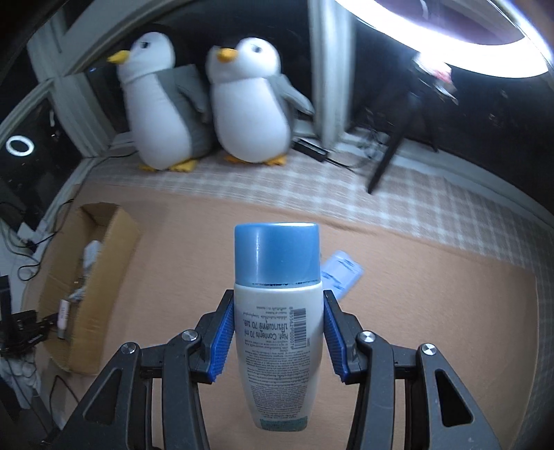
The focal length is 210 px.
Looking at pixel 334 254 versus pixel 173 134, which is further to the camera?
pixel 173 134

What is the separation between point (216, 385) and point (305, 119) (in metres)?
0.44

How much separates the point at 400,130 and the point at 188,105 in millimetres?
323

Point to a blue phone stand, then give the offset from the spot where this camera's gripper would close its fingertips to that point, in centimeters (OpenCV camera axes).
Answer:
[341, 277], offset (6.9, 0.4, 9.9)

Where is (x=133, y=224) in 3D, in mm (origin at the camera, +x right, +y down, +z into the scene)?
(-224, -25, 275)

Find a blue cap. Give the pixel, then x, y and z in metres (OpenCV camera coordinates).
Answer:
(277,255), at (0.000, 0.006, 0.092)

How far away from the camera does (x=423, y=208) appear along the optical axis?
0.27 m

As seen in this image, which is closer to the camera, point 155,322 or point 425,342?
point 425,342

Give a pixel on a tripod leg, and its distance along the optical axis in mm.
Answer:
(386, 159), 248 mm

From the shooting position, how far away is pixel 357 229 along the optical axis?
0.858 feet

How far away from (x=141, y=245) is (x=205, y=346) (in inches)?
11.32

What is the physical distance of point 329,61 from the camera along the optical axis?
0.688 ft

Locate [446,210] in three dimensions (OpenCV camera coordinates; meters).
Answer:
(0.272, -0.048, 0.264)

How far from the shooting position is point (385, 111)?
23.9 centimetres

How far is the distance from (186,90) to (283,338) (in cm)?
36.0

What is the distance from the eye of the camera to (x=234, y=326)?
0.338 ft

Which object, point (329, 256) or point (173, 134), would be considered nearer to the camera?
point (329, 256)

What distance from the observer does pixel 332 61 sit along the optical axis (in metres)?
0.21

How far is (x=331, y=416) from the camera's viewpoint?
160 millimetres

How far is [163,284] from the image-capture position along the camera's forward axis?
25.1 centimetres
